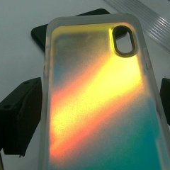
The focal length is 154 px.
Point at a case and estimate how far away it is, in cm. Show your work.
Pixel: (101, 99)
Opposite edges: (43, 92), (158, 92)
Size in pixels = 158 - 43 = 115 px
Real size: about 6.5 cm
Distance = focal length * real size / size in pixels = 154 * 6.5 / 115 = 8.7 cm
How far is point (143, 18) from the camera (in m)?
0.332
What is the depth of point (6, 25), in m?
0.241
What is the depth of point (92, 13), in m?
0.291
